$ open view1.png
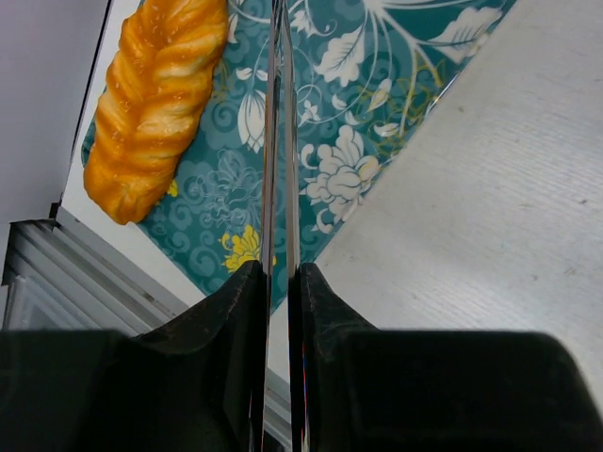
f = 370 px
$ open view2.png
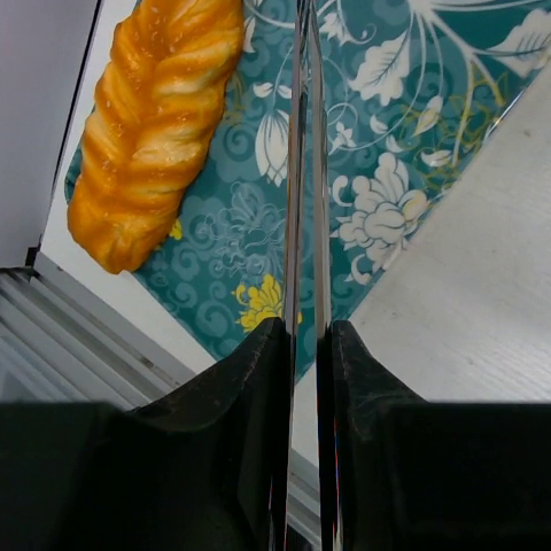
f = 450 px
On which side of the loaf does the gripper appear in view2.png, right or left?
Right.

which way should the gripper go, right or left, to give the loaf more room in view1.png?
Right.

